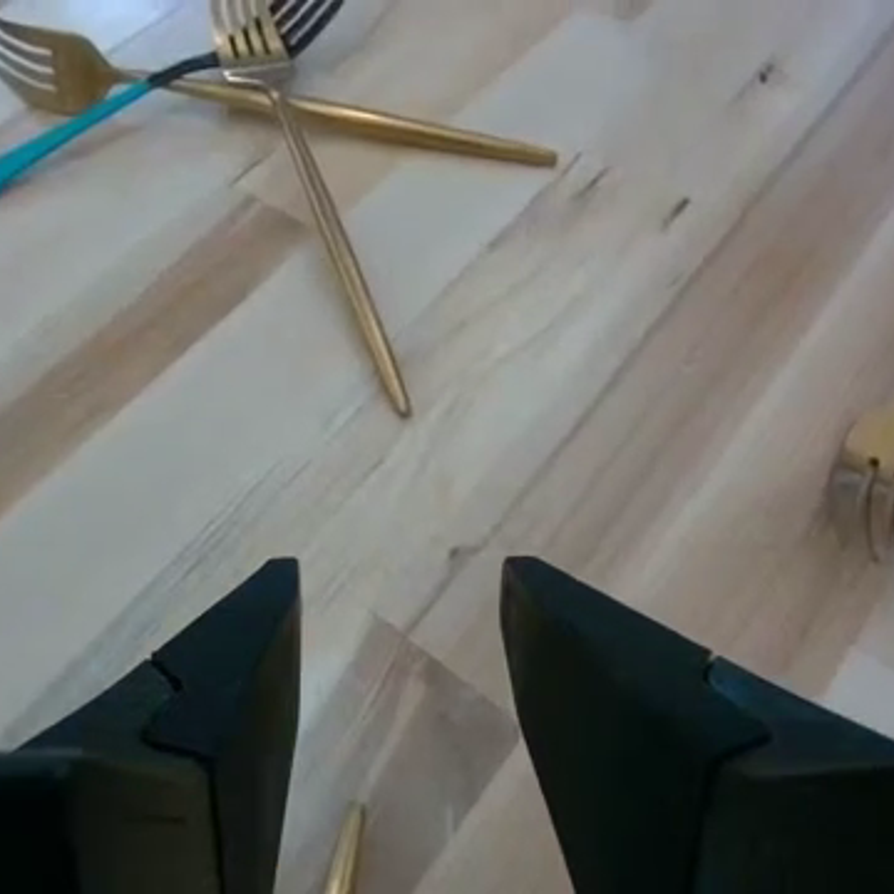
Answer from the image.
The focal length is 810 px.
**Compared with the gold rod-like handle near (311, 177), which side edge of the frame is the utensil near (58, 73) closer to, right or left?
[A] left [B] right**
A

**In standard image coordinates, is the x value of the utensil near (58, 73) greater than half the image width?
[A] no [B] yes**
A

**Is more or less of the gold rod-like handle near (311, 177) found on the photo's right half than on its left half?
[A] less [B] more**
A

